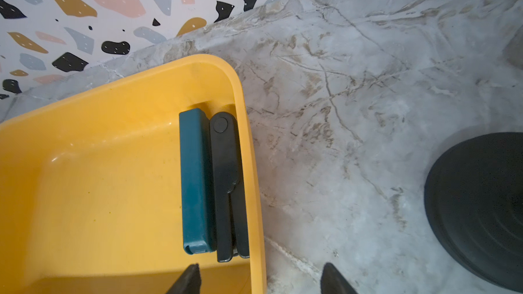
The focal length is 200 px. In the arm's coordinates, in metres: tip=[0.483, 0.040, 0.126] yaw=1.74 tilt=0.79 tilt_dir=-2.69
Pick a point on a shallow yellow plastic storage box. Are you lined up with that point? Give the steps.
Shallow yellow plastic storage box: pixel (88, 257)
Spot straight below the gripper: (291, 249)
Error right in the picture ≈ -0.261 m
Error up in the picture ≈ -0.017 m
Picture right, in the arm's axes = (cos(yaw), sin(yaw)) = (cos(1.74), sin(1.74)) = (-0.168, 0.986)
Picture up, in the arm's axes = (-sin(yaw), cos(yaw)) = (-0.986, -0.168)
Move = error right · picture right + error up · picture up = -0.261 · (-0.168, 0.986) + (-0.017) · (-0.986, -0.168) = (0.061, -0.254) m
Target = tip + move = (0.483, 0.040) + (0.061, -0.254) = (0.544, -0.214) m
Length of the move = √(0.061² + (-0.254)²) = 0.261 m
Lined up (within 0.02 m)? 0.261 ≥ 0.02, so no
